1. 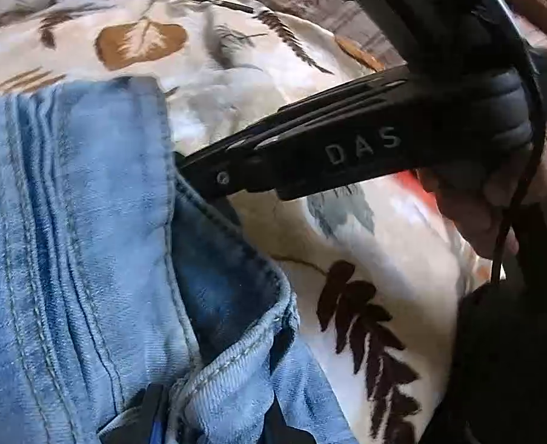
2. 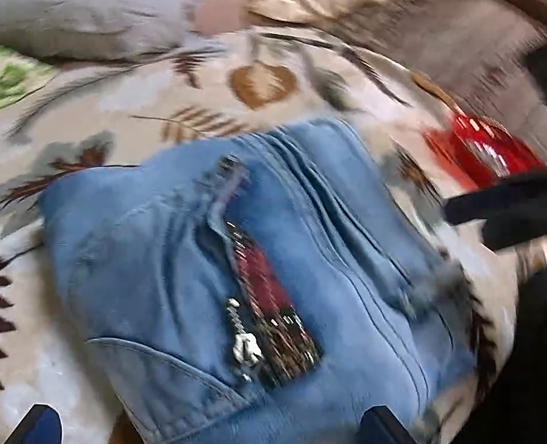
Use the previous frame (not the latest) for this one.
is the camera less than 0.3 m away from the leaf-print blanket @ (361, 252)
Yes
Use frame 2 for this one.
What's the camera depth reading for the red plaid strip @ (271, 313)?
0.141 m
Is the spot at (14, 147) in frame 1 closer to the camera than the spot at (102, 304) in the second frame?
Yes
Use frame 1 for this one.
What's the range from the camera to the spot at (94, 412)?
0.080 m
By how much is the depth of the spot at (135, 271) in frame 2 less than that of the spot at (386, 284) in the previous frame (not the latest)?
0.077 m
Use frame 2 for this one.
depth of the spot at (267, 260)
0.157 m
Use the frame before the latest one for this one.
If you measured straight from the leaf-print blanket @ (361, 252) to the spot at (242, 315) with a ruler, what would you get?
0.134 m
